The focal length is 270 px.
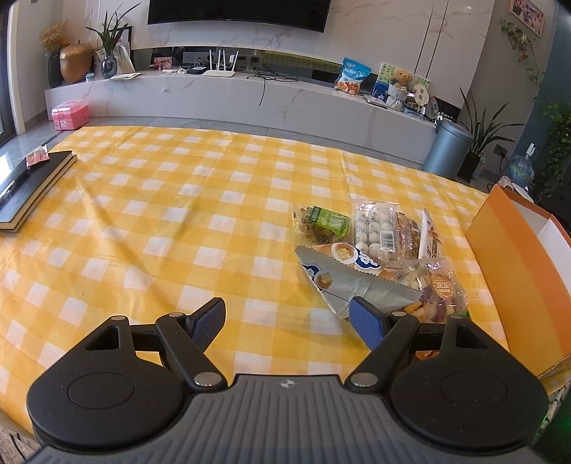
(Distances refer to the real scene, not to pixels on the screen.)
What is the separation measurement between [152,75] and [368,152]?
1523 millimetres

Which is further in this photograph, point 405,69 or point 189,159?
point 405,69

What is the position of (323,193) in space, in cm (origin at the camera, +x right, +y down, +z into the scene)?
(5.4, -7.0, 40.3)

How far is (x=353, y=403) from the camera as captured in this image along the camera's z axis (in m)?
0.05

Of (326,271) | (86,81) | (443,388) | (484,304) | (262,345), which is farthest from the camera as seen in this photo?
(86,81)

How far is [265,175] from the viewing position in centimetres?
41.3

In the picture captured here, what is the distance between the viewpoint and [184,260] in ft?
0.88

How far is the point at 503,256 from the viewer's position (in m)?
0.30

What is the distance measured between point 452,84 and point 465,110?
0.25 m

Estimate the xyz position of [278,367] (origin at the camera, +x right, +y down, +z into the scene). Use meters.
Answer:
(-0.008, 0.106, 0.206)

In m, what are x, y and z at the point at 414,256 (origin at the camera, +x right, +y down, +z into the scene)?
(0.153, 0.020, 0.299)

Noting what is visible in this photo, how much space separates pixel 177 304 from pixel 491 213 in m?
0.45

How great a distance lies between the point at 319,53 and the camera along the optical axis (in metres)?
1.45

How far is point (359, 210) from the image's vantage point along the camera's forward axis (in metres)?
0.32

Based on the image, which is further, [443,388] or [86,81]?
[86,81]

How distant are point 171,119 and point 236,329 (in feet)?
5.73

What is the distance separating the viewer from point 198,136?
1.587 feet

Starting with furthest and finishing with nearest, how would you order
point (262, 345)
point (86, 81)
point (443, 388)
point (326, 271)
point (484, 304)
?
point (86, 81) → point (484, 304) → point (262, 345) → point (326, 271) → point (443, 388)

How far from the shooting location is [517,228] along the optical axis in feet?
0.90

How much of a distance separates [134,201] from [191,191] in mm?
83

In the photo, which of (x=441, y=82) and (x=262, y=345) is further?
(x=441, y=82)

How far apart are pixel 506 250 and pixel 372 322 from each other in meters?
0.33

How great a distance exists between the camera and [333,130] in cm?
158.0
